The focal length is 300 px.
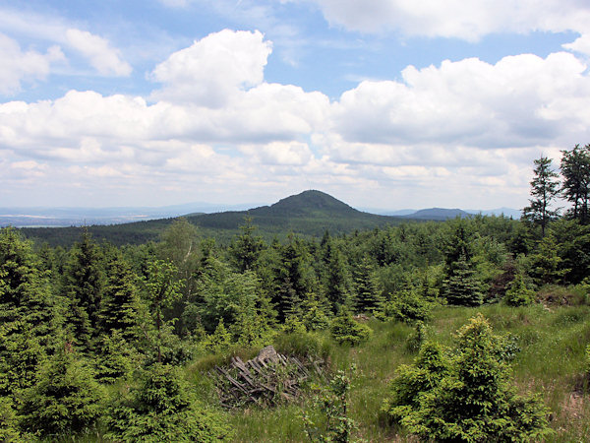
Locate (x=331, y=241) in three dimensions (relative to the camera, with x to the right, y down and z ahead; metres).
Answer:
(8.44, 4.61, 68.31)

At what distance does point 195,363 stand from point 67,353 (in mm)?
4016

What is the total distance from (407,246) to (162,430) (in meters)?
71.0

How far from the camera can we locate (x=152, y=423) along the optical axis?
5.22 meters

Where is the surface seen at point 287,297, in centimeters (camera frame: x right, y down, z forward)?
(-77, 800, 3134)

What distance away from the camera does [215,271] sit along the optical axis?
101 ft

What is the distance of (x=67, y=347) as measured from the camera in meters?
7.26

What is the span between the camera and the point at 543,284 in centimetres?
2000

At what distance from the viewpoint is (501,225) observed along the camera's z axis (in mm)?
66625

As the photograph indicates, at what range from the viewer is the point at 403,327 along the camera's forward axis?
1337 centimetres

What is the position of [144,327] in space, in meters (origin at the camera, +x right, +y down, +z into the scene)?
(-2.99, 2.10, 5.92)

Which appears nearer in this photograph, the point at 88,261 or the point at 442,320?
the point at 442,320

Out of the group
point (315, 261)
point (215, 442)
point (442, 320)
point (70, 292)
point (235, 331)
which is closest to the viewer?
point (215, 442)

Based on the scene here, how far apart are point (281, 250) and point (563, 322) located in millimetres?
25055

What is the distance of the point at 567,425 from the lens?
4855mm

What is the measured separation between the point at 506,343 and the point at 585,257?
1841cm

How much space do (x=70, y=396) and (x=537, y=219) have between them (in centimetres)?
4512

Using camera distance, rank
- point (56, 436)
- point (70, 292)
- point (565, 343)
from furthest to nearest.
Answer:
1. point (70, 292)
2. point (565, 343)
3. point (56, 436)

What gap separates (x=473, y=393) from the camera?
431cm

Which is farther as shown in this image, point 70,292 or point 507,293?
point 70,292

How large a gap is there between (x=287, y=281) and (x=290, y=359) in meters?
22.4

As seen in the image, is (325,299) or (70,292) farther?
(325,299)

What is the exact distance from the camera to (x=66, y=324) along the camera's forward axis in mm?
25156
